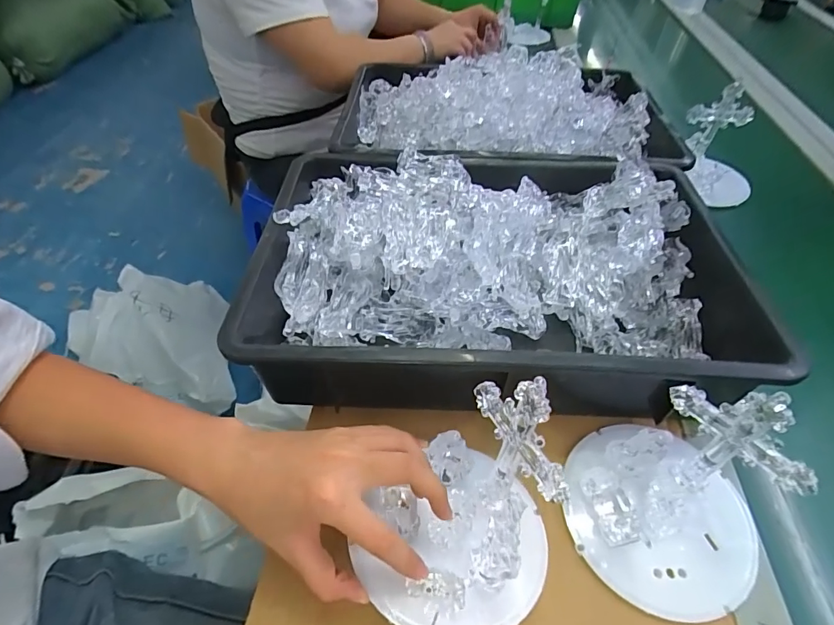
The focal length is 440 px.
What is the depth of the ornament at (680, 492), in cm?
27.6
